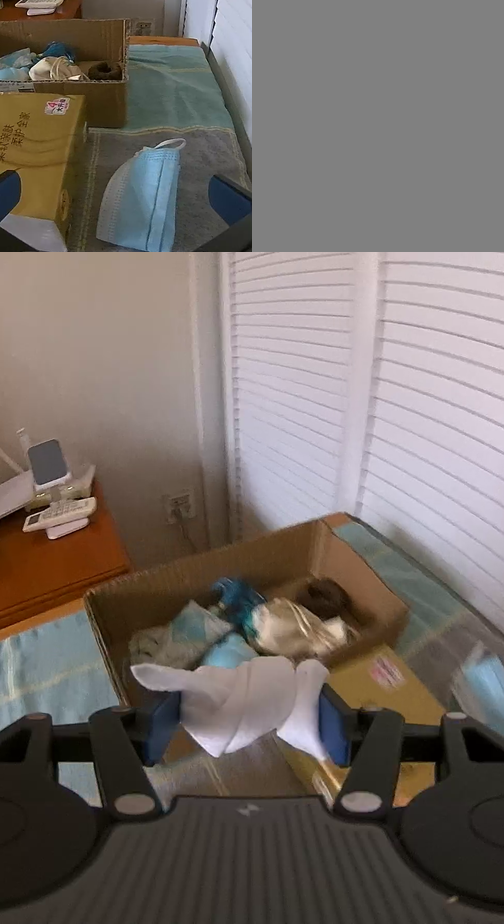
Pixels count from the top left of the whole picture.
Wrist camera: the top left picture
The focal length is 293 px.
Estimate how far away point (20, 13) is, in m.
0.739
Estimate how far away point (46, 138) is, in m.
0.223
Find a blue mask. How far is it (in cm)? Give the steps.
Pixel: (145, 191)
Endpoints: (106, 188), (177, 197)
Size in the image = sqrt((177 - 106)^2 + (197 - 188)^2) = 72 px
Actual size ≈ 5.4 cm
Distance from the camera = focal length * actual size / size in the image = 293 * 5.4 / 72 = 22.0 cm
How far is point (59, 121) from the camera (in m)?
0.239
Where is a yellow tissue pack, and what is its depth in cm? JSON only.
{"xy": [32, 144], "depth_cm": 21.8}
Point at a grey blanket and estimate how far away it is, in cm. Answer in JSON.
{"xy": [208, 152], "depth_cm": 27.4}
